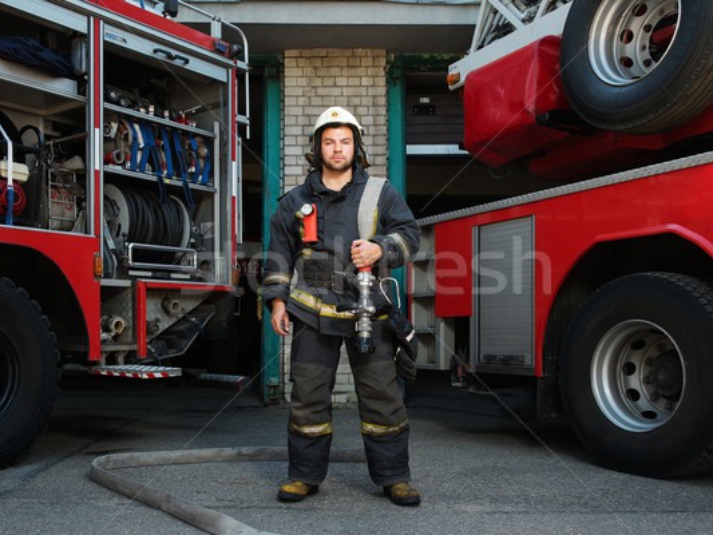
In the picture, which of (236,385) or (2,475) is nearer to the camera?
(2,475)

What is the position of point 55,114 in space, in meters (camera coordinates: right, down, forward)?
(-1.83, -0.93, 5.12)

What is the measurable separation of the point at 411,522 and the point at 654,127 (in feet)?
7.34

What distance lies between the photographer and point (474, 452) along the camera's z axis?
482 centimetres

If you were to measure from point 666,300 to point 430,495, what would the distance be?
1.40 meters

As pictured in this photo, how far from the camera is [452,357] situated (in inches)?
215

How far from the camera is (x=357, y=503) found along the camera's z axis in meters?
3.53

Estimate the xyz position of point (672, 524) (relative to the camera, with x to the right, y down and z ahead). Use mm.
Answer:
(1185, 967, 3142)

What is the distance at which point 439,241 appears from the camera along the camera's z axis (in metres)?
5.61

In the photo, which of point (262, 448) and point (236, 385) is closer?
point (262, 448)

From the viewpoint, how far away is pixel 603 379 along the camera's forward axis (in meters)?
4.27

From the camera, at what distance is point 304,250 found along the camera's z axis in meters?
3.72

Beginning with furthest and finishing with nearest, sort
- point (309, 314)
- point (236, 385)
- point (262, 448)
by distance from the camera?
1. point (236, 385)
2. point (262, 448)
3. point (309, 314)

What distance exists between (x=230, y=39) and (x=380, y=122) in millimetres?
1533

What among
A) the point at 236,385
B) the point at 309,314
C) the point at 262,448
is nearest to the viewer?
the point at 309,314

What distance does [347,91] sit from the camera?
762 centimetres

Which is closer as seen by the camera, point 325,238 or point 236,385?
point 325,238

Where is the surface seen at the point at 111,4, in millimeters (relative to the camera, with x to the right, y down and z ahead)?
(-1459, -1567, 5023)

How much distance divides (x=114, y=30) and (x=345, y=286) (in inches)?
97.4

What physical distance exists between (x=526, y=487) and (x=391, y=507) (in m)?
0.74

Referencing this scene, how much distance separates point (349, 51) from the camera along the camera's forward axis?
7.64 meters

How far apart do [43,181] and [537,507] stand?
10.3 ft

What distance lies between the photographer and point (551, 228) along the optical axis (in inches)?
180
